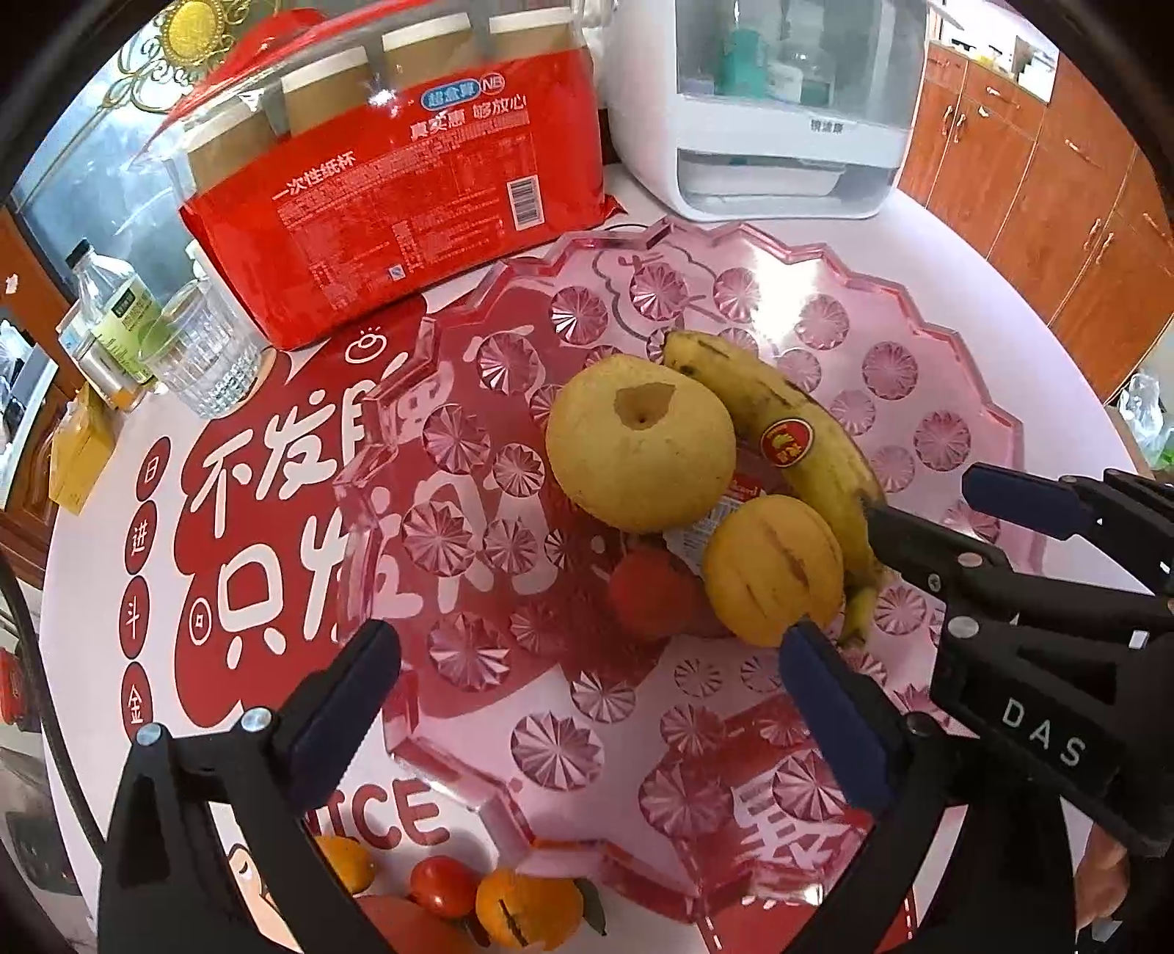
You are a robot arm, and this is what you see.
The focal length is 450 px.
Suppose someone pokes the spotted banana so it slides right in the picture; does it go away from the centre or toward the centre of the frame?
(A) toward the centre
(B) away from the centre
(B) away from the centre
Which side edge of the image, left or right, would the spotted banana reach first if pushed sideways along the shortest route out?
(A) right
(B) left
(A) right
